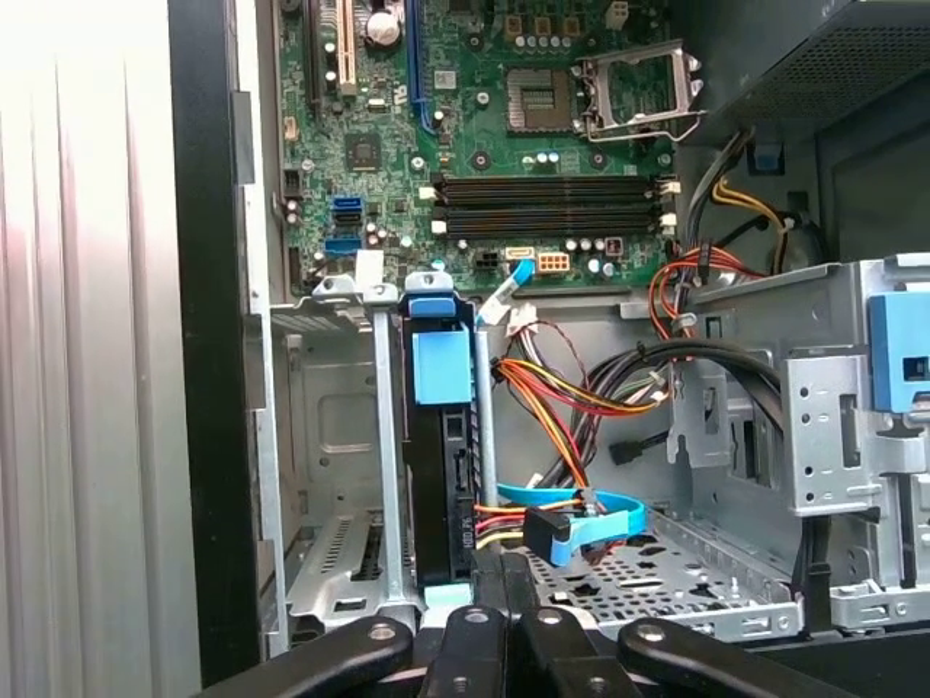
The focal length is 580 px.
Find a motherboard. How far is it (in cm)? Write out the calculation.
Pixel: (443, 149)
Endpoints: (284, 147), (672, 147)
Apparent size = 672 − 284 = 388 px
Actual size ≈ 24.4 cm
Distance from the camera = focal length × actual size / apparent size = 580 × 24.4 / 388 = 36.5 cm
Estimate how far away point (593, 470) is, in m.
0.38
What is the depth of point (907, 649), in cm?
21.0
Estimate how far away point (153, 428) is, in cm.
35.1
